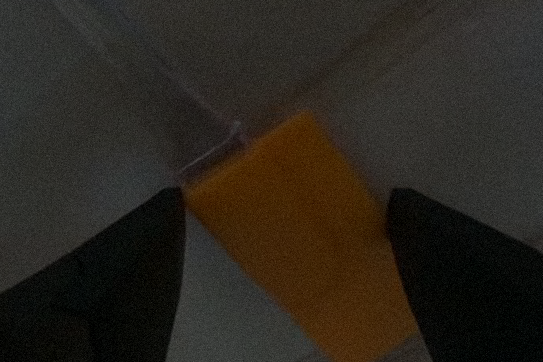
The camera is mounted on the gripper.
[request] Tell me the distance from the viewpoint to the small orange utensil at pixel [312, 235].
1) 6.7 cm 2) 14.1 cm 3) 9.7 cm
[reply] 3
